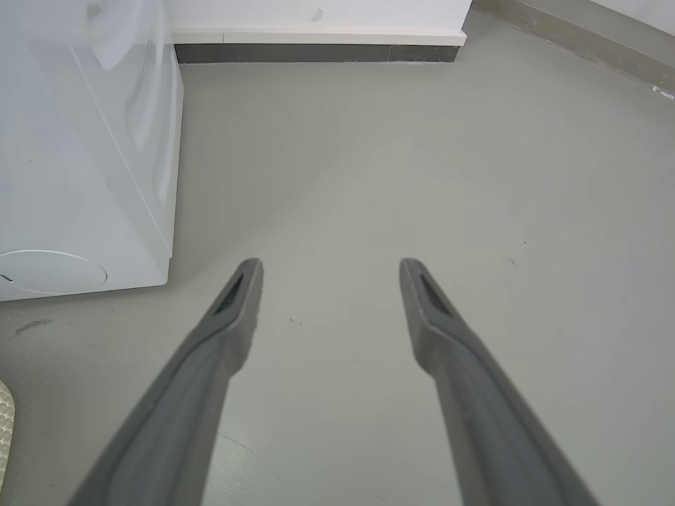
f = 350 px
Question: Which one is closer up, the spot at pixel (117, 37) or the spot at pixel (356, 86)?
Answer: spot at pixel (117, 37)

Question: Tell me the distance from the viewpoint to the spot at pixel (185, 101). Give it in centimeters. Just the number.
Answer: 72.6

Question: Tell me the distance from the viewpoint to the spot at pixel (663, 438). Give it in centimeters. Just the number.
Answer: 45.9

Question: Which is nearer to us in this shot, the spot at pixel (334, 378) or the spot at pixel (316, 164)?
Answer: spot at pixel (334, 378)

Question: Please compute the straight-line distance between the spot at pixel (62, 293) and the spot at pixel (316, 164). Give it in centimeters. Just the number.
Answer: 45.1

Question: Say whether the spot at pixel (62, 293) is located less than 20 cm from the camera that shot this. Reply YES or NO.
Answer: NO

